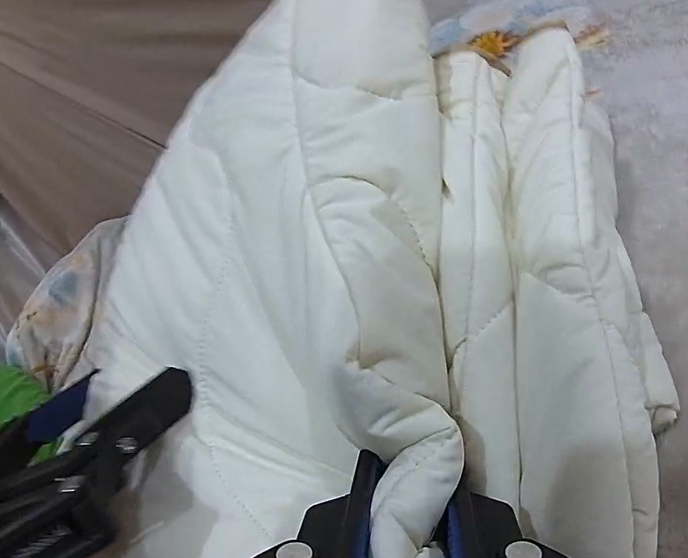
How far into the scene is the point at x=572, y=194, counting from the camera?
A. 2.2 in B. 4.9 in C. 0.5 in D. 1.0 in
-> B.
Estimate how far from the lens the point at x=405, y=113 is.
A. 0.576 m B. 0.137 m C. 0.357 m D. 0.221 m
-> B.
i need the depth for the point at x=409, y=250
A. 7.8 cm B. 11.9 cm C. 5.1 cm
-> B.
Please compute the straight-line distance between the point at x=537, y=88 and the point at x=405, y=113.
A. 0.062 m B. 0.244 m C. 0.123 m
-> A.
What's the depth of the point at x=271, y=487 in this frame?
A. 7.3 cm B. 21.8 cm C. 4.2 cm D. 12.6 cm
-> D.
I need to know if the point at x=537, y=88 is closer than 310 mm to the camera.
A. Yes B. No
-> A.
